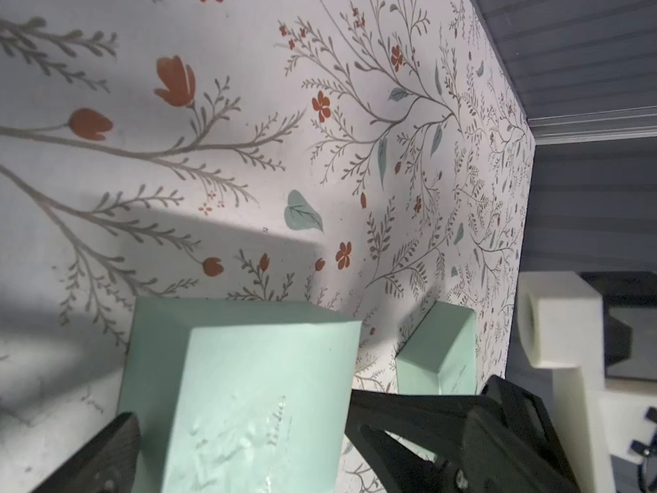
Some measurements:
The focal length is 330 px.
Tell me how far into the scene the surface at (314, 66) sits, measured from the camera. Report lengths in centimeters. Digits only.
16.2
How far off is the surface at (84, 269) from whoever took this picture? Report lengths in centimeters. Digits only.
9.2
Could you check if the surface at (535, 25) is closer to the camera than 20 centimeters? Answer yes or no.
No.
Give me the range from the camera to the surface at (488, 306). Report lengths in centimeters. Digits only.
50.9
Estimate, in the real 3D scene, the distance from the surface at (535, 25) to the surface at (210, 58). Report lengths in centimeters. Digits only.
46.5
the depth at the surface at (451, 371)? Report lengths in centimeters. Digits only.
28.2
